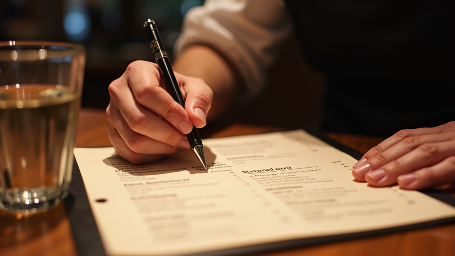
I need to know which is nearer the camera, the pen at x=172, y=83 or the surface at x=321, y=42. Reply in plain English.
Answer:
Of the two, the pen at x=172, y=83 and the surface at x=321, y=42, the one nearest the camera is the pen at x=172, y=83.
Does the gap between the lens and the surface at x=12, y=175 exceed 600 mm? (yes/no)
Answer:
No
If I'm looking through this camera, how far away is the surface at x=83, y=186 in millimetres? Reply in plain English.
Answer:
The camera is separated from the surface at x=83, y=186 by 440 mm.
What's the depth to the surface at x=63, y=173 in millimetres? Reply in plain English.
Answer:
In camera coordinates, the surface at x=63, y=173 has a depth of 414 mm.
